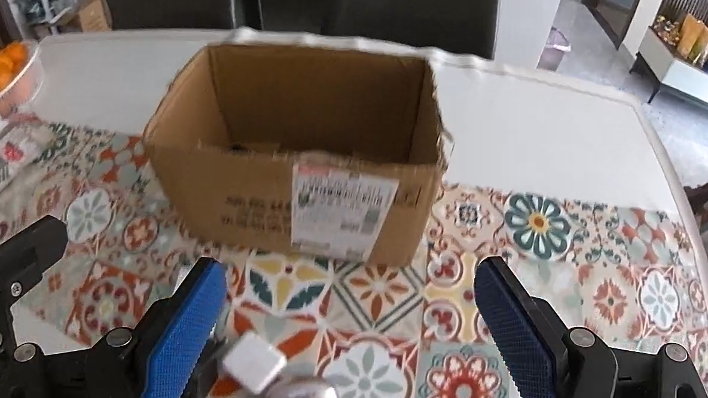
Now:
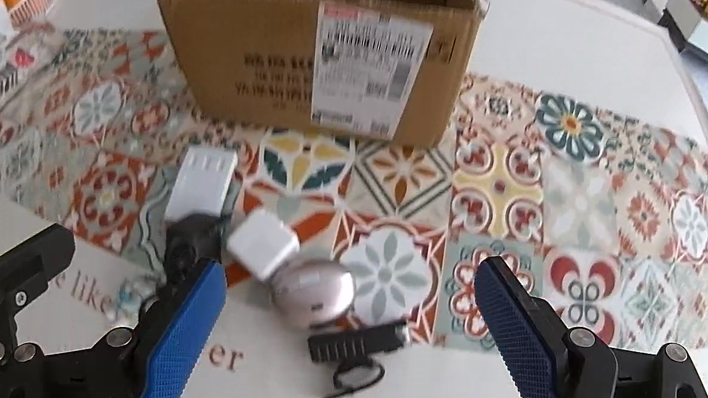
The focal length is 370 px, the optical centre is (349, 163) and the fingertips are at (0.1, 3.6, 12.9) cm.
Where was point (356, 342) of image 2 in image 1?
out of view
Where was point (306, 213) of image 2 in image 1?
[291, 332]
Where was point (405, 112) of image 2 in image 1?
[377, 242]
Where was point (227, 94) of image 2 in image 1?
[213, 223]
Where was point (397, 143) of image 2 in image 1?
[372, 263]
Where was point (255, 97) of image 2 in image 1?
[238, 228]
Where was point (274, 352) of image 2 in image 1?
out of view
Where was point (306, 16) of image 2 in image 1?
[282, 172]
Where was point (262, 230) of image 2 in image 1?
[253, 352]
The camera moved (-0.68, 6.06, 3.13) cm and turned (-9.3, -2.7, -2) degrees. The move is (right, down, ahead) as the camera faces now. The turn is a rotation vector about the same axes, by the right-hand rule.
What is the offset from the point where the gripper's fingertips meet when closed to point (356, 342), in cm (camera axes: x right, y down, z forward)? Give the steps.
Same point in image 1: out of view, so can't triangulate
Depth by eye ≈ 23.3 cm
Right of the camera ≈ 0.5 cm
Down from the camera ≈ 12.4 cm
From the fingertips = (right, down, depth) - fingertips = (0.5, 12.4, 23.3) - (0.1, 3.6, 12.9) = (0.4, 8.8, 10.4) cm
Between the fingers? no
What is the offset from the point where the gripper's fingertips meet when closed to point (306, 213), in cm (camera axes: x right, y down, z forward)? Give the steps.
Same point in image 1: (291, 332)
Lens distortion: too large to triangulate
Depth by eye ≈ 31.4 cm
Right of the camera ≈ -3.7 cm
Down from the camera ≈ 4.4 cm
From the fingertips = (right, down, depth) - fingertips = (-3.7, 4.4, 31.4) - (0.1, 3.6, 12.9) = (-3.8, 0.8, 18.5) cm
Between the fingers? no
